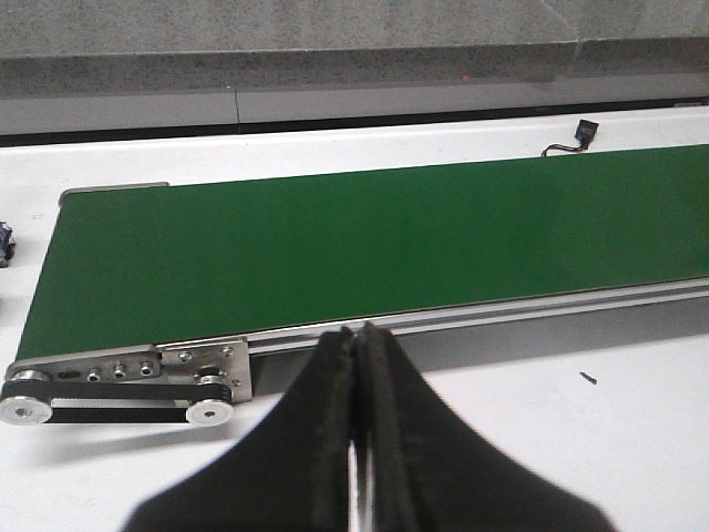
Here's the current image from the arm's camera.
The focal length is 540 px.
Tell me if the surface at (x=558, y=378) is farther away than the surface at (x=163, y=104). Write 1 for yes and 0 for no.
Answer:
0
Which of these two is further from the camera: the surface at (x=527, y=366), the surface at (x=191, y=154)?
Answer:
the surface at (x=191, y=154)
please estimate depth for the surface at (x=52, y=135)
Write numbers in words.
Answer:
five hundred ninety-one millimetres
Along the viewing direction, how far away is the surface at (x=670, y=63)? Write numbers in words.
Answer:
six hundred forty-one millimetres
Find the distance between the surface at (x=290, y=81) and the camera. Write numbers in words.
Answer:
five hundred sixty-six millimetres
